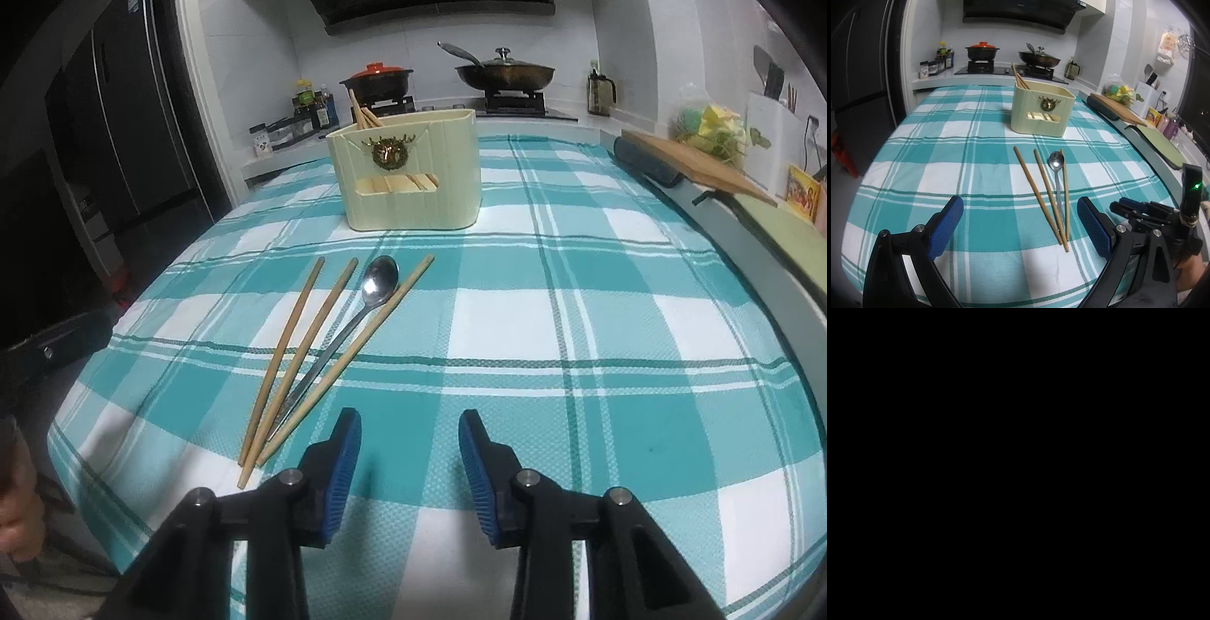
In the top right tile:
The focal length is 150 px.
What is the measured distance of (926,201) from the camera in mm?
201

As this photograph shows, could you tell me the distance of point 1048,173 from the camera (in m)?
0.29

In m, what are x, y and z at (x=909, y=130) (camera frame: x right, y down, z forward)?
(-0.320, -0.076, 0.336)

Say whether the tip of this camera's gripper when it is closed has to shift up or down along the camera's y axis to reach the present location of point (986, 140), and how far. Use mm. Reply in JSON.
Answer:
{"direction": "up", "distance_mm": 74}

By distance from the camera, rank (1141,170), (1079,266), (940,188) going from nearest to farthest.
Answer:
(1079,266), (940,188), (1141,170)

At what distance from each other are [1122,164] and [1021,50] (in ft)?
4.04

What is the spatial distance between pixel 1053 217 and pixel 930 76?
0.98 meters

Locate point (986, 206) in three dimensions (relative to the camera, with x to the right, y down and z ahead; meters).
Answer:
(-0.052, 0.079, 0.217)

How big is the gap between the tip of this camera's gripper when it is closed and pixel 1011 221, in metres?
0.10

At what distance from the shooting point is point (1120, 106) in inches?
25.77

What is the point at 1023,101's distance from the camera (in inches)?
13.29

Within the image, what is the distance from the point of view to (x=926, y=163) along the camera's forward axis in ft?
0.86

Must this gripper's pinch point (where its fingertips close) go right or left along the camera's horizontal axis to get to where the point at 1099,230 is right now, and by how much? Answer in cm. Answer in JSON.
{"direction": "right", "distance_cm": 5.2}

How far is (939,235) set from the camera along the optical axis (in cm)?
7.1

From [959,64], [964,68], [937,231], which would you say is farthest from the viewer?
[959,64]

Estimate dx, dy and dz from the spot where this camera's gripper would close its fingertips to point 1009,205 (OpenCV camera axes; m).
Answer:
(-0.016, 0.043, 0.096)

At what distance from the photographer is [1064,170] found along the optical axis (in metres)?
0.30

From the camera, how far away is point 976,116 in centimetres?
44.0

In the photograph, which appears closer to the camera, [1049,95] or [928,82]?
[1049,95]

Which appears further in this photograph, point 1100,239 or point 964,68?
point 964,68

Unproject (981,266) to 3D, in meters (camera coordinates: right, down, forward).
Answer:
(-0.049, 0.140, 0.145)

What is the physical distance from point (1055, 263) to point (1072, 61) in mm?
1432

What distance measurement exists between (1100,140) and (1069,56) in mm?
1169

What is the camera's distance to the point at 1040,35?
97.0cm

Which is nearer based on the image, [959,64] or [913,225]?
[913,225]

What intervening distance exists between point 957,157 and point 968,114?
0.21 meters

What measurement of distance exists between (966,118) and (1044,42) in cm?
117.0
